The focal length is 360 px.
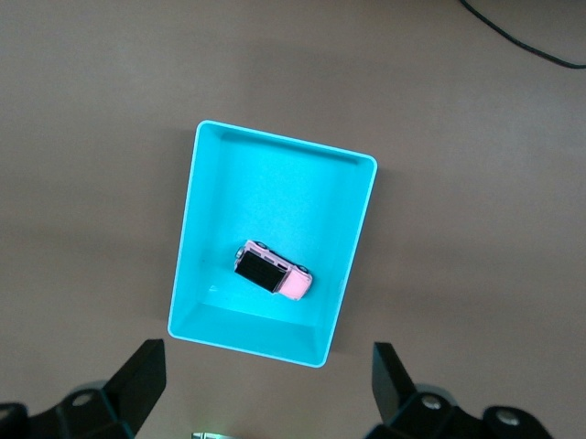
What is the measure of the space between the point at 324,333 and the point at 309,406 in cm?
18.9

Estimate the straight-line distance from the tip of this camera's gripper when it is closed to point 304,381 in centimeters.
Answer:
50.4

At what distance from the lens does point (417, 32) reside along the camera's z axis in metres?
0.501

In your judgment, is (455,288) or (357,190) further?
(455,288)

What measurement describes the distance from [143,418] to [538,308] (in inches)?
25.26

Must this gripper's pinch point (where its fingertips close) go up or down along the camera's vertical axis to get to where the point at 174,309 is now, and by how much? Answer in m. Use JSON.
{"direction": "down", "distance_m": 0.068}

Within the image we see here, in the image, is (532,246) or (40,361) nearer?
(532,246)

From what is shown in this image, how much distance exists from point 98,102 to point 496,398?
0.817 m

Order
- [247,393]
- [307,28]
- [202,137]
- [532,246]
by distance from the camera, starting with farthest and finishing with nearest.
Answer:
[247,393], [532,246], [307,28], [202,137]

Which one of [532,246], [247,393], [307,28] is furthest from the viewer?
[247,393]

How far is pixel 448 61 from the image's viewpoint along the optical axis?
1.665 ft

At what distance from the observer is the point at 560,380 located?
59.9 cm

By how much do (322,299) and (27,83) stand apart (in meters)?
0.567

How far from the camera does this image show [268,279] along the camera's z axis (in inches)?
21.55

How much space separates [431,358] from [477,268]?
6.75 inches

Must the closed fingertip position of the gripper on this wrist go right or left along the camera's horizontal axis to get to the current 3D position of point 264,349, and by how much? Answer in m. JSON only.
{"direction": "left", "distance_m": 0.035}

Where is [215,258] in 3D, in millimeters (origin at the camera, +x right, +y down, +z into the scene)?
(-130, 61, 580)

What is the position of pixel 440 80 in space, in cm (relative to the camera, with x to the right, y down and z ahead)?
(21.2, -20.5, 51.3)

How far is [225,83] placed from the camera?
0.525 meters

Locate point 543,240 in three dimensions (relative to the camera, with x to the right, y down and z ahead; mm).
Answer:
(391, 32, 554)

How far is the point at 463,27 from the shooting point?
1.635ft

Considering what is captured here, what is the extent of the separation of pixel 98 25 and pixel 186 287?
409 millimetres

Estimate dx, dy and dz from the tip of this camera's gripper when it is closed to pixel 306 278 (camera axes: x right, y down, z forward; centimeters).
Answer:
(2.8, 3.0, 39.2)

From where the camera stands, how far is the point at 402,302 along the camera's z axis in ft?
1.908

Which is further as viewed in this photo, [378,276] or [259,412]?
[259,412]

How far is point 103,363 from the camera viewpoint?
62.3 centimetres

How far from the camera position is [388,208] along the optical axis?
0.552 metres
